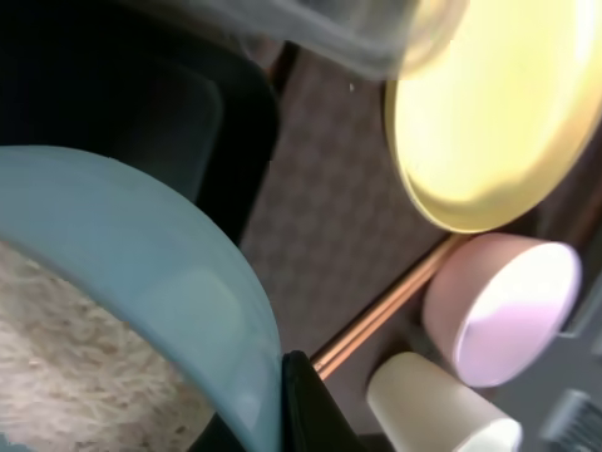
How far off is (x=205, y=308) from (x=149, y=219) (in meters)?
0.021

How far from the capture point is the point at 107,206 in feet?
0.229

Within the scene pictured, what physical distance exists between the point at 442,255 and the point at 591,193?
0.602 ft

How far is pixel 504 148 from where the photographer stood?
0.292 m

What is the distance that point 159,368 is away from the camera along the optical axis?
0.104 m

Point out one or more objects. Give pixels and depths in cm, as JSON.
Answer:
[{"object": "bowl", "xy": [157, 263], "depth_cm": 6.7}]

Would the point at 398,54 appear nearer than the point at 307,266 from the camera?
Yes

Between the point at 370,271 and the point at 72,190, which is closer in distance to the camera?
the point at 72,190

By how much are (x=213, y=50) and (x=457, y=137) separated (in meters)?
0.170

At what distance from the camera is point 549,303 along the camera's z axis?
0.329 m

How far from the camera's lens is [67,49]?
0.150 m

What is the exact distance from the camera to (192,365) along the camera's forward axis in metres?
0.057

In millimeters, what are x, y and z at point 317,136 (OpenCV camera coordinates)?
(9, -48, 220)

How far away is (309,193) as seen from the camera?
0.232 metres

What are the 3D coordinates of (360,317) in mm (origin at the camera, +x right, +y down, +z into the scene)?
(41, 64, 291)

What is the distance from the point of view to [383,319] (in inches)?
11.72

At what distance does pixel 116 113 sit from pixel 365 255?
0.173m

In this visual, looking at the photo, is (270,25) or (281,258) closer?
(270,25)
